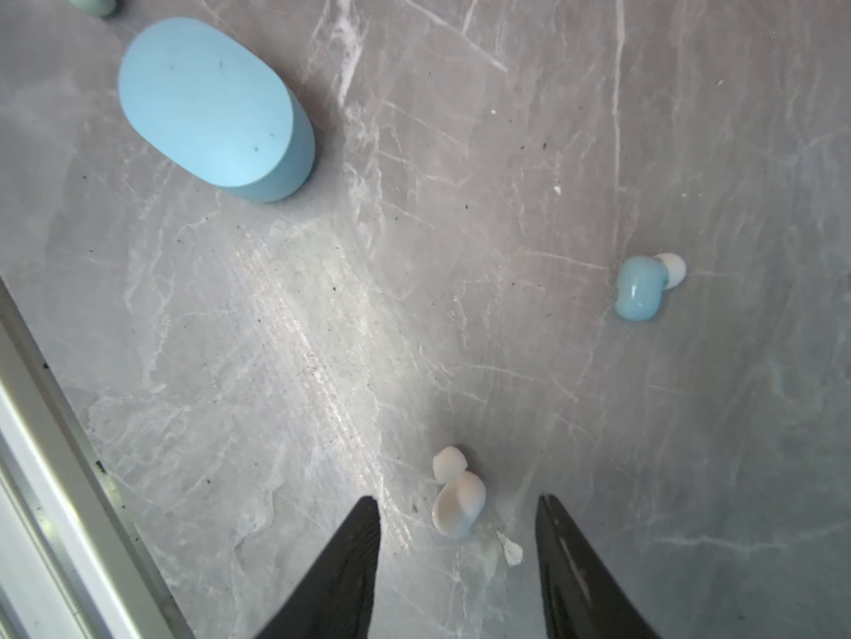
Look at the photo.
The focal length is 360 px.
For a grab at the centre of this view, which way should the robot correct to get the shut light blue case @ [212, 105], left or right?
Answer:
Left
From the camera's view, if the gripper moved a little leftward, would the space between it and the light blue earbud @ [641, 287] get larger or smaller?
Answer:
Larger
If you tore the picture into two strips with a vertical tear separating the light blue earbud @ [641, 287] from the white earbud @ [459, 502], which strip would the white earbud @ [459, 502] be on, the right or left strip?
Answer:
Left
